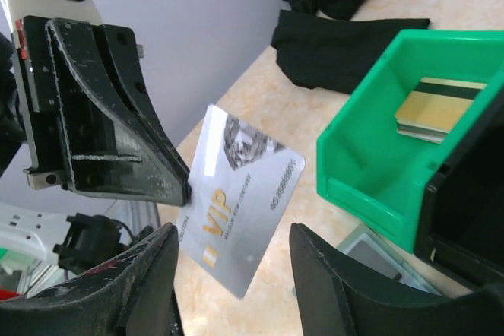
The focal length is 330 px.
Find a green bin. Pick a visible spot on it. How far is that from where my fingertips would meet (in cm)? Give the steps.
Where the fingertips would meet: at (235, 230), depth ≈ 14.9 cm
Green bin: at (377, 166), depth ≈ 35.5 cm
Forward = object depth − fingertip depth = 35.5 − 14.9 = 20.6 cm
Right of the fingertips ≈ 14.8 cm
Down from the fingertips ≈ -4.0 cm
Straight-line distance = √(forward² + right² + down²) = √(20.6² + 14.8² + (-4.0)²) = 25.7 cm
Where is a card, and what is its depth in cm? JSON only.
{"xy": [247, 169], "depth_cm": 14.7}
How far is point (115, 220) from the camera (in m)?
0.525
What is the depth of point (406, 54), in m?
0.324
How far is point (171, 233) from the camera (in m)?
0.130
